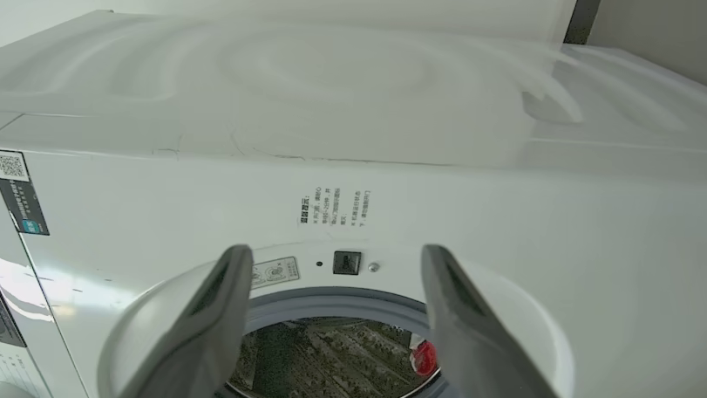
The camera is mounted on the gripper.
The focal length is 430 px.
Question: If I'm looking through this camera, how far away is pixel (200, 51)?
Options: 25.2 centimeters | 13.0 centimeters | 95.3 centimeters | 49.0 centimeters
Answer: 49.0 centimeters

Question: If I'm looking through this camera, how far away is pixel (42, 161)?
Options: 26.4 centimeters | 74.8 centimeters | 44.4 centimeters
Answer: 26.4 centimeters

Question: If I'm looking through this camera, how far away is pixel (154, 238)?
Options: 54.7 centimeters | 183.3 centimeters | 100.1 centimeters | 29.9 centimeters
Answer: 29.9 centimeters

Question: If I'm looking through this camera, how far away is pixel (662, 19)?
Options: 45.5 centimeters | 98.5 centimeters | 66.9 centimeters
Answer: 66.9 centimeters

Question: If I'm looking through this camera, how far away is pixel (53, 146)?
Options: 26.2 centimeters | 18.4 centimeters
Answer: 26.2 centimeters

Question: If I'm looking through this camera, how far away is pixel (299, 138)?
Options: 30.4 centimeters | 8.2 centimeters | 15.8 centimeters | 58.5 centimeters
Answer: 30.4 centimeters

